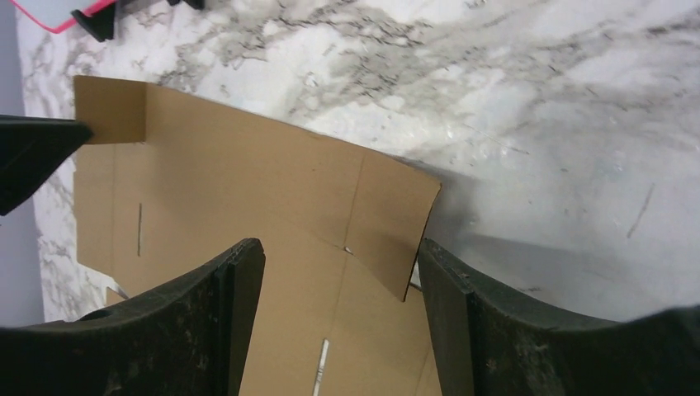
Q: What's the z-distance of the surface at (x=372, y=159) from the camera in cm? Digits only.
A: 18.7
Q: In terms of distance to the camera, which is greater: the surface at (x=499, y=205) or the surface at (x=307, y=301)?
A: surface at (x=307, y=301)
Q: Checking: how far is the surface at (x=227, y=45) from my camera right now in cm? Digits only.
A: 25.2
